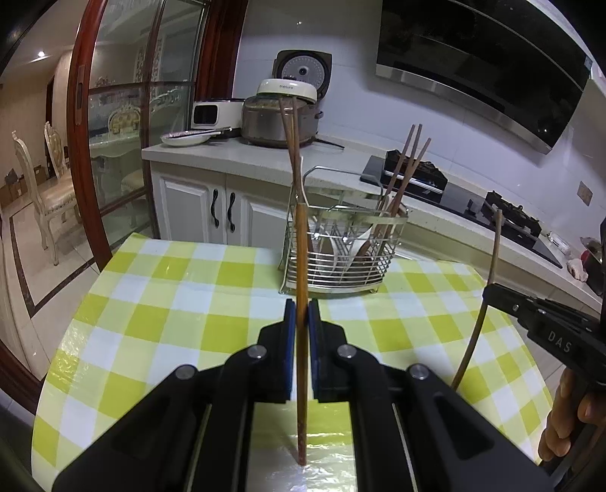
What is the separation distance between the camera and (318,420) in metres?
0.192

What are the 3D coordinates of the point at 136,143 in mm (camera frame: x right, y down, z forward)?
(-721, -461, 743)

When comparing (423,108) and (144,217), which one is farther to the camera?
(144,217)

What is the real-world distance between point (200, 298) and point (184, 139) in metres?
0.627

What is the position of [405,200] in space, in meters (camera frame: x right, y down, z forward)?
(0.242, -0.116, 0.502)

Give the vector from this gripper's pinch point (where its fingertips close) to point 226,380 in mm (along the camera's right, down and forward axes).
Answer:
(-24, 6, -69)

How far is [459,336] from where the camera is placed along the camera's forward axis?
1.000 ft

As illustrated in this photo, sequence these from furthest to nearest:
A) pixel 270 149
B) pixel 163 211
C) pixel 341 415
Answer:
1. pixel 163 211
2. pixel 270 149
3. pixel 341 415

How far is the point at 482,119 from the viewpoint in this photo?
681 millimetres

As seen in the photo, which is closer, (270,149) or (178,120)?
(270,149)

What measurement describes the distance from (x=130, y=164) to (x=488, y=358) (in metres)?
1.295

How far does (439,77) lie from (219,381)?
1047 mm

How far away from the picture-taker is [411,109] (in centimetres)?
80.3

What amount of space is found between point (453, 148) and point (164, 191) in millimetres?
1223

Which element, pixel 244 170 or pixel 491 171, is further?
pixel 491 171

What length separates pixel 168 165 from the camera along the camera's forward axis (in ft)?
2.216

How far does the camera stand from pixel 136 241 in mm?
379

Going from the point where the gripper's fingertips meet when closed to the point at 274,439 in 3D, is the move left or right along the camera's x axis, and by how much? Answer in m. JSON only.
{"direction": "left", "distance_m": 0.027}

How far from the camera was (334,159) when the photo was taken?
28.42 inches

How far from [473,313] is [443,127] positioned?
845 mm

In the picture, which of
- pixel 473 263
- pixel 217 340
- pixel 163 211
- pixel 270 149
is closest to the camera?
pixel 217 340

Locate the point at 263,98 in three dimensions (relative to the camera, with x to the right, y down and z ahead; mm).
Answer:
(-132, -516, 670)

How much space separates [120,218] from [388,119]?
1.274m

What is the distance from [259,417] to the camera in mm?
188

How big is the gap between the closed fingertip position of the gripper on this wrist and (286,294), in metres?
0.215

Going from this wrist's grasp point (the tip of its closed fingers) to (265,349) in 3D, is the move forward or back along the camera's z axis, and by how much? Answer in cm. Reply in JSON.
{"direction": "back", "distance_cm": 5.0}

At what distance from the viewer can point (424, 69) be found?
0.601m
